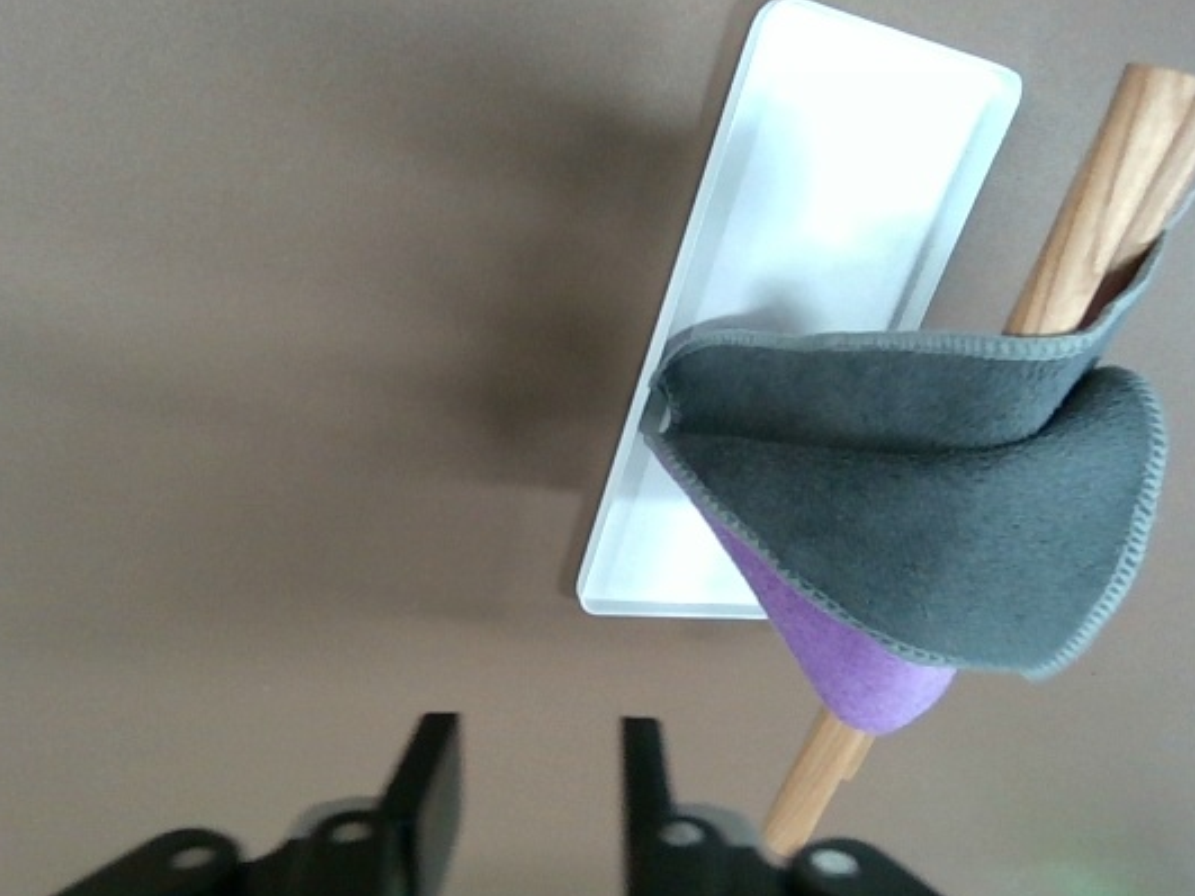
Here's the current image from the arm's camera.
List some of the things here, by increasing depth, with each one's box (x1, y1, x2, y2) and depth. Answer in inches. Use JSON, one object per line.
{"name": "gray cloth", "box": [646, 252, 1166, 675], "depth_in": 8.4}
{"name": "purple cloth", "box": [709, 518, 954, 736], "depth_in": 9.6}

